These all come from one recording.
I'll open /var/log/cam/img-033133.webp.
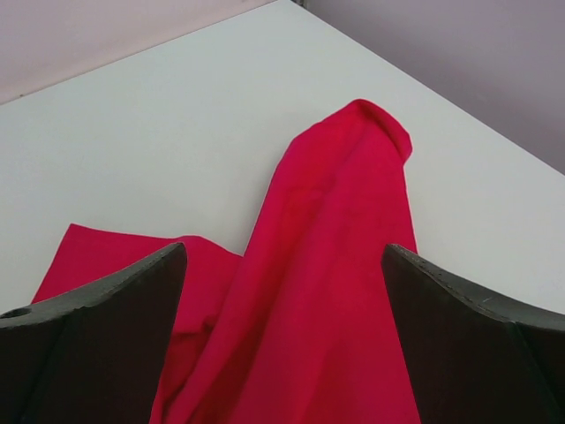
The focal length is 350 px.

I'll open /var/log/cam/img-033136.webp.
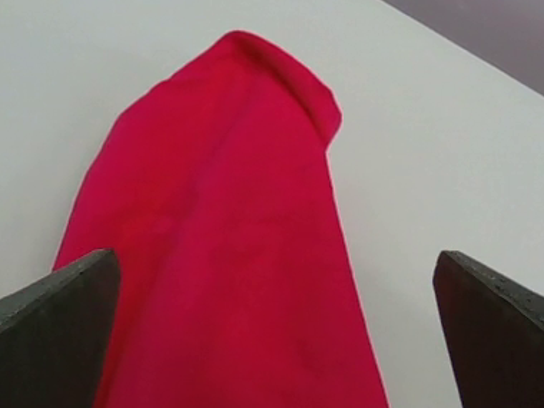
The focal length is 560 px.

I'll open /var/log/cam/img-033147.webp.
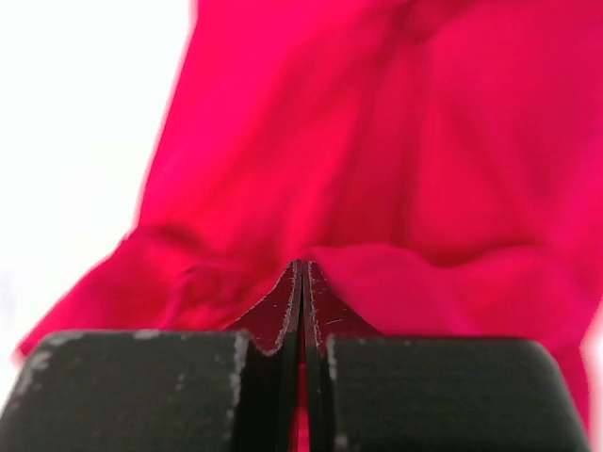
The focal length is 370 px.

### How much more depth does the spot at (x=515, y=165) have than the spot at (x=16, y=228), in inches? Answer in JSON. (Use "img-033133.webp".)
{"value_in": 3.6}

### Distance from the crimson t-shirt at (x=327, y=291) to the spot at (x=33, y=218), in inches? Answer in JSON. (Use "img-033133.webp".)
{"value_in": 11.3}

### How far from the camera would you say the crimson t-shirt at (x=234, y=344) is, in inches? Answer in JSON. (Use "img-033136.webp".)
{"value_in": 9.8}

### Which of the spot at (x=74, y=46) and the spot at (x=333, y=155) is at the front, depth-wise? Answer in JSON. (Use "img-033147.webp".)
{"value": "spot at (x=333, y=155)"}

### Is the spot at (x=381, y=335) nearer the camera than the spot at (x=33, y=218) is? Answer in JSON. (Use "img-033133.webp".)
{"value": true}

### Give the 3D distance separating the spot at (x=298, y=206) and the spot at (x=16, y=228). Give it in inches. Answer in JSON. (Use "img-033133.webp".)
{"value_in": 10.5}

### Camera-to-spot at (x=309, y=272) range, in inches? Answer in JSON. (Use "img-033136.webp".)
{"value_in": 10.5}

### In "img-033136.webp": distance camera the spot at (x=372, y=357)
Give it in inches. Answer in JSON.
{"value_in": 10.1}

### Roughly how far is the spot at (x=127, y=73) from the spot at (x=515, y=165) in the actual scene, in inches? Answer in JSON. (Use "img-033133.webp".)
{"value_in": 20.0}

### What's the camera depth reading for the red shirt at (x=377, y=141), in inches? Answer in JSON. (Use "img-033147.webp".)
{"value_in": 6.4}

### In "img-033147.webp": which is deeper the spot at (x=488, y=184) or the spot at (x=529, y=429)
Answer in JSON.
{"value": "spot at (x=488, y=184)"}

